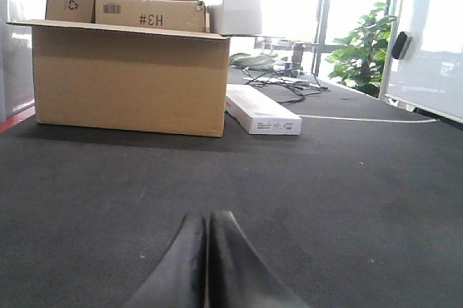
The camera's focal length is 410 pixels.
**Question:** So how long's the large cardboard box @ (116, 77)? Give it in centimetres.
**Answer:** around 43.9 centimeters

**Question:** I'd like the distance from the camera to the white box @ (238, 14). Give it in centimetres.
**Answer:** around 86.1 centimeters

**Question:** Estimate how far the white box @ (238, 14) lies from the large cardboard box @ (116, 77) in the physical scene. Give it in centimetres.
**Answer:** around 31.1 centimeters

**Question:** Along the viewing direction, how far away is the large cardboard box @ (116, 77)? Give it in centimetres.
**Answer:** around 94.6 centimeters

